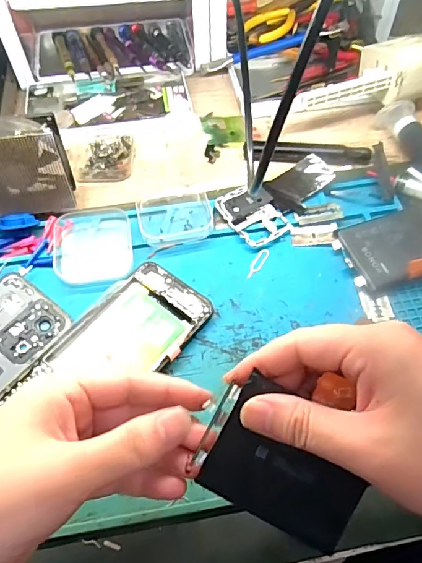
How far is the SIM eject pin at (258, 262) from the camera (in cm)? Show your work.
Edges: (266, 249), (248, 279)
Physical size ≈ 3.0 cm
Apparent size = sqrt((266 - 248)^2 + (279 - 249)^2) = 35 px
Focal length ≈ 440 px
Depth = focal length * physical size / apparent size = 440 * 3.0 / 35 = 37.7 cm
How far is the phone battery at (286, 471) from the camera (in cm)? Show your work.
Edges: (210, 419), (360, 500)
Physical size ≈ 8.5 cm
Apparent size = sqrt((360 - 210)^2 + (500 - 419)^2) = 170 px
Depth = focal length * physical size / apparent size = 440 * 8.5 / 170 = 22.0 cm
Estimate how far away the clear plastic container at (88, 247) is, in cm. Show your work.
Edges: (53, 247), (132, 247)
Physical size ≈ 6.7 cm
Apparent size = 132 - 53 = 79 px
Depth = focal length * physical size / apparent size = 440 * 6.7 / 79 = 37.3 cm
